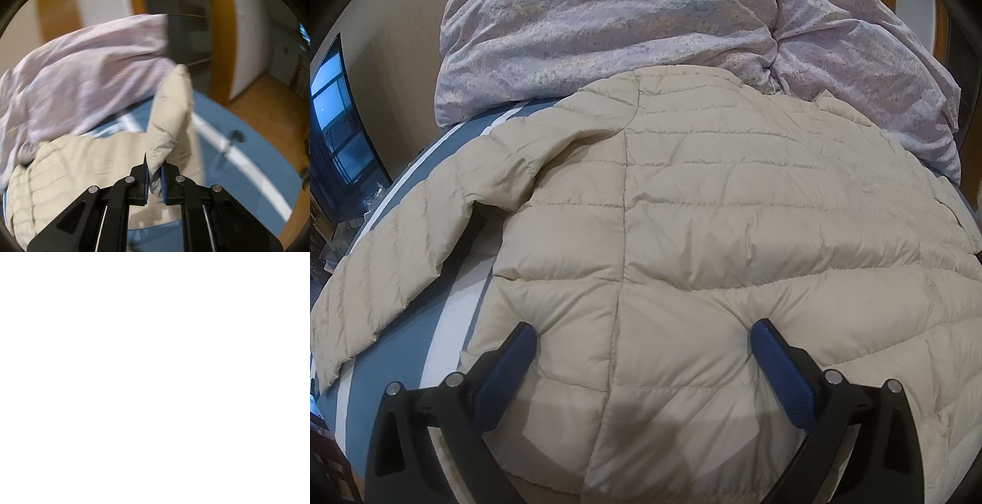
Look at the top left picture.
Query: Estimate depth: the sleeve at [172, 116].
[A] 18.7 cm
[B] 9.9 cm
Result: B
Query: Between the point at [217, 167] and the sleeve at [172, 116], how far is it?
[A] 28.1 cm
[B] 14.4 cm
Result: B
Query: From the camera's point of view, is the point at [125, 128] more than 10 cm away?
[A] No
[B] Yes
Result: B
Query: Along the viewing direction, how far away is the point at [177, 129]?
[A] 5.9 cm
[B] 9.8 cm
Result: B
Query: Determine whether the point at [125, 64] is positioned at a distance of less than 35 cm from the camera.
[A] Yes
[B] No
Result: A
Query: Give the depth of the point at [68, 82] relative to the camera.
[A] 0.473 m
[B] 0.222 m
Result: B
